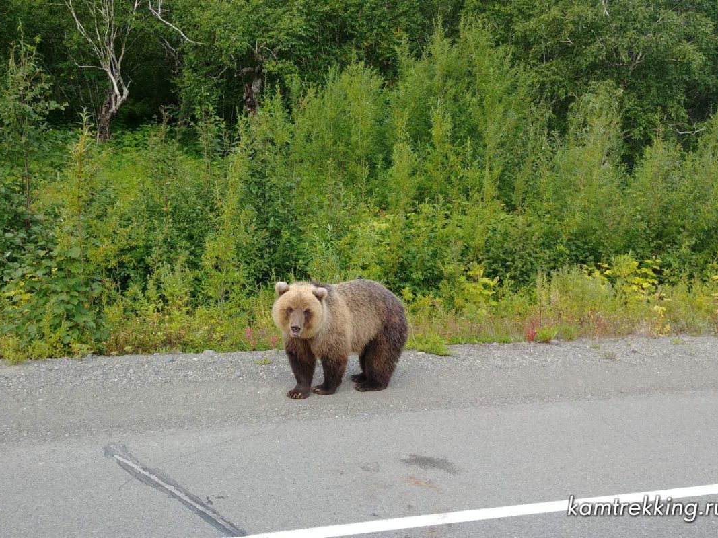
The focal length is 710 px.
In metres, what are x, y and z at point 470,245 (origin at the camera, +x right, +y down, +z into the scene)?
(1.83, -0.39, 11.77)

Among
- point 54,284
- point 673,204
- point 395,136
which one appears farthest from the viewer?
point 395,136

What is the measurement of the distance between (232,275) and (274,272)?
1.77m

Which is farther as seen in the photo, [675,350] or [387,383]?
[675,350]

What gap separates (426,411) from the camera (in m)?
5.71

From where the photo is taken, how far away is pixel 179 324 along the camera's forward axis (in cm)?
788

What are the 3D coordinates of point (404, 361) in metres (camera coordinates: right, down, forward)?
(0.46, 0.94, 7.24)

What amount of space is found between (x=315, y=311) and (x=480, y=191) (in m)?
9.61

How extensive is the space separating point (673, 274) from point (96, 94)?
23.4 meters

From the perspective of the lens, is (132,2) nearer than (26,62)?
No

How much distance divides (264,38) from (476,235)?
13474 mm

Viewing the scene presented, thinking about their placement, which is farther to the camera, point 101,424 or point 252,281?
point 252,281

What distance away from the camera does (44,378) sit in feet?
20.3

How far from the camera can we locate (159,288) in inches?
419

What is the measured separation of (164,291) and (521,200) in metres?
7.96

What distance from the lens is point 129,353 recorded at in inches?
291

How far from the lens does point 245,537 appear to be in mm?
3739

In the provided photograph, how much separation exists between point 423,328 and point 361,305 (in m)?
2.01

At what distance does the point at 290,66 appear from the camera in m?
22.2

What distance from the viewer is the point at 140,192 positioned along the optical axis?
11.6m

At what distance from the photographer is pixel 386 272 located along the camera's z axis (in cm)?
1101

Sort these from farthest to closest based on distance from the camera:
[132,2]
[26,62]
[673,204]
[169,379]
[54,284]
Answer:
[132,2] → [673,204] → [26,62] → [54,284] → [169,379]

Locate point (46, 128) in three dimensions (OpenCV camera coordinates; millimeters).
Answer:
(-4061, -1834, 9165)
